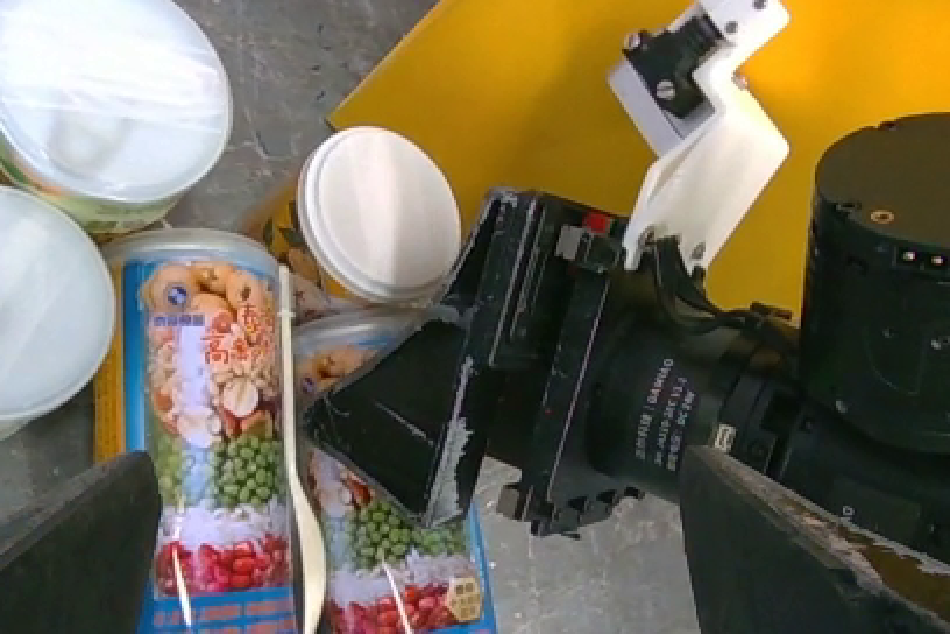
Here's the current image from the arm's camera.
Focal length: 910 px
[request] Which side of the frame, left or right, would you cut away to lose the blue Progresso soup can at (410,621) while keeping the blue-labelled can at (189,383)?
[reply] right
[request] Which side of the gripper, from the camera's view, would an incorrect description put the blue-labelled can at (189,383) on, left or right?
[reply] right
